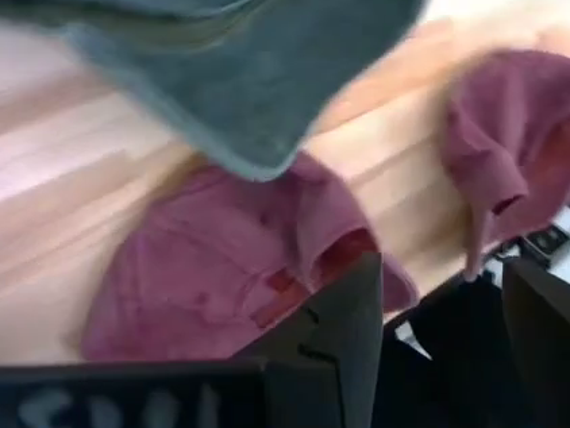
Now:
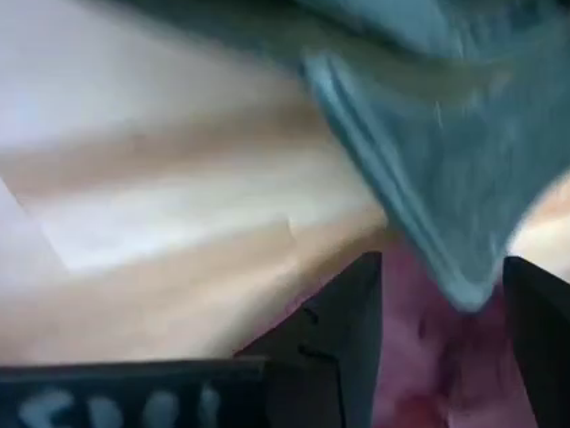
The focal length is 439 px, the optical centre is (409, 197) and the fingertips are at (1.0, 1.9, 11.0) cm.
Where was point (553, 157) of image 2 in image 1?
[317, 79]
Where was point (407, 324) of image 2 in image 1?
[245, 214]
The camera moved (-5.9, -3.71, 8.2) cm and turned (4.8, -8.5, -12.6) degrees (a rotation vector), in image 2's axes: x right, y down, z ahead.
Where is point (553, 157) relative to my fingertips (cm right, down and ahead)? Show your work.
In image 1: (317, 79)
Lens distortion: small
Without the rotation = (317, 79) rotated by (-4.8, 8.5, 12.6) degrees = (407, 109)
Disparity in x = 407 - 553 = -146 px
Pixels from centre = 407 - 409 = -2 px
Depth = (focal length * move right - pixels from centre * move ahead) / disparity = (439 * (-5.9) - (-2) * 8.2) / (-146) = (-2590.1 - (-16.4)) / (-146) = -2573.7 / (-146) = 17.6 cm
Right of the camera = (x - centre x) * depth / focal length = (553 - 409) * 17.6 / 439 = 5.8 cm
Down from the camera = (y - centre y) * depth / focal length = (157 - 197) * 17.6 / 439 = -1.6 cm
From the fingertips = (right, down, depth) - fingertips = (5.8, -1.6, 17.6) - (1.0, 1.9, 11.0) = (4.8, -3.5, 6.6) cm
Between the fingers? no
